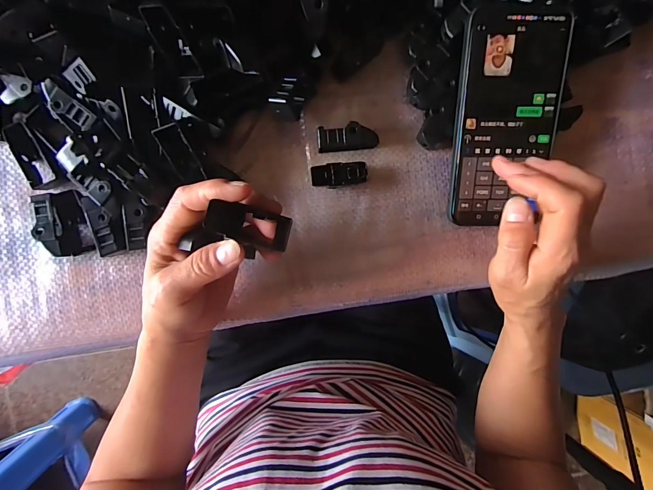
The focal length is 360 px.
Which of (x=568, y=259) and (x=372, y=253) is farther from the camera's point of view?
(x=372, y=253)

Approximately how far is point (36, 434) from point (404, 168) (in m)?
1.060

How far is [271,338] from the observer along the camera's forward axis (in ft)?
1.503

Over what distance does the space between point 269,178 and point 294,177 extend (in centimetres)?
2.1

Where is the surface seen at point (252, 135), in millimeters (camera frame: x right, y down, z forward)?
(-62, -92, 303)

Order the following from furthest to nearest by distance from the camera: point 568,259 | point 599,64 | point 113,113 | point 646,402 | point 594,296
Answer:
1. point 646,402
2. point 594,296
3. point 599,64
4. point 113,113
5. point 568,259

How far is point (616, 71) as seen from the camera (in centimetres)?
31.7

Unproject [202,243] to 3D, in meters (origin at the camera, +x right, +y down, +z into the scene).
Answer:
(-0.076, -0.001, 0.219)

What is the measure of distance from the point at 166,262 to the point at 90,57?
0.149 m

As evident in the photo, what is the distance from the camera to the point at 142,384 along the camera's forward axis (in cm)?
27.6

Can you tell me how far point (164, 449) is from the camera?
308 mm

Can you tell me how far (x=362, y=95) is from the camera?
308 mm

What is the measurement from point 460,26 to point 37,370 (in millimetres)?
1231

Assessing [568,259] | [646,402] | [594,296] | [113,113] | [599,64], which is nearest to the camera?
[568,259]

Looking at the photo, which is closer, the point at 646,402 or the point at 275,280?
the point at 275,280

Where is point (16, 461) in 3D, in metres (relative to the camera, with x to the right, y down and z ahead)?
(-0.673, 0.469, 0.780)

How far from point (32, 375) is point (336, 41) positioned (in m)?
1.175

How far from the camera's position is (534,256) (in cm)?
24.9

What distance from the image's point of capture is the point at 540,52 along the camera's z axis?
27.2 cm

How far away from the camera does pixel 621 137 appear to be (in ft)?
1.048

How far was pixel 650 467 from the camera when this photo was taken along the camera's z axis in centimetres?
87.0

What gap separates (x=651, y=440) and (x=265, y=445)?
1.056m
